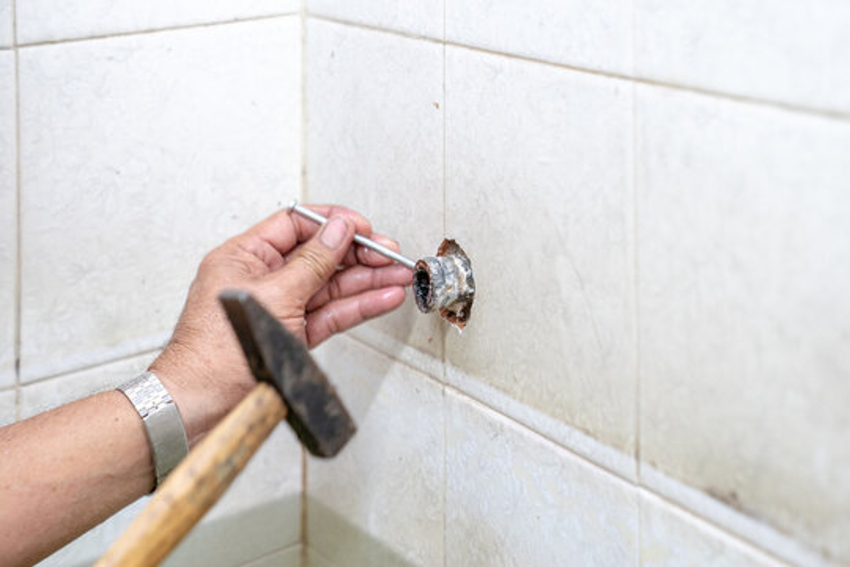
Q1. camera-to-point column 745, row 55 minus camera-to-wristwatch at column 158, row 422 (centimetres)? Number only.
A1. -18.1

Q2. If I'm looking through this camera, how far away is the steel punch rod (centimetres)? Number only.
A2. 110.0

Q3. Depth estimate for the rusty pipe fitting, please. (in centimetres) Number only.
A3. 105.4

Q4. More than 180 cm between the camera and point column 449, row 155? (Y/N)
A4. N

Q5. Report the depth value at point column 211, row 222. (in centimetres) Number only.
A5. 121.2

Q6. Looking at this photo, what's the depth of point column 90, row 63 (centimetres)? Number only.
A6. 112.3

